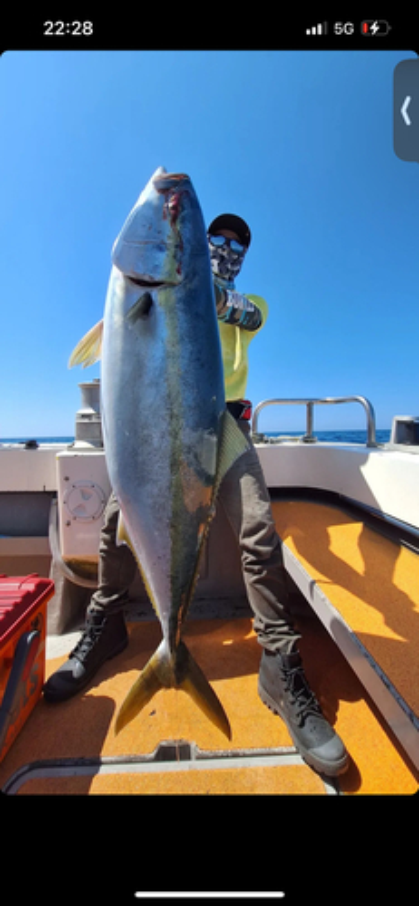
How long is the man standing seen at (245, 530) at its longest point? Somewhere around 145.4 cm.
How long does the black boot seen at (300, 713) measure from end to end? Somewhere around 33.9 cm.
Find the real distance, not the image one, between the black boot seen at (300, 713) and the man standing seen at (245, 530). It's about 43.8 cm.
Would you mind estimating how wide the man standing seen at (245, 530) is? My estimate is 45.0 cm.
